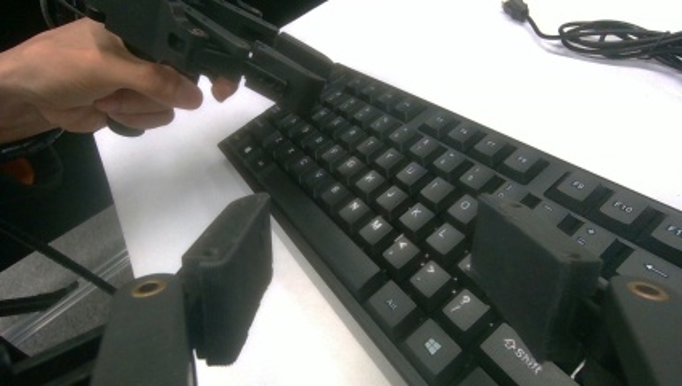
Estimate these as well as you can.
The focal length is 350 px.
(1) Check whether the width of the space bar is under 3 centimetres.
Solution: Yep.
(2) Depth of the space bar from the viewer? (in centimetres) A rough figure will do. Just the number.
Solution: 17
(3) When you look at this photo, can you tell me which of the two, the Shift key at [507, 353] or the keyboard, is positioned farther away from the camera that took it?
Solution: keyboard
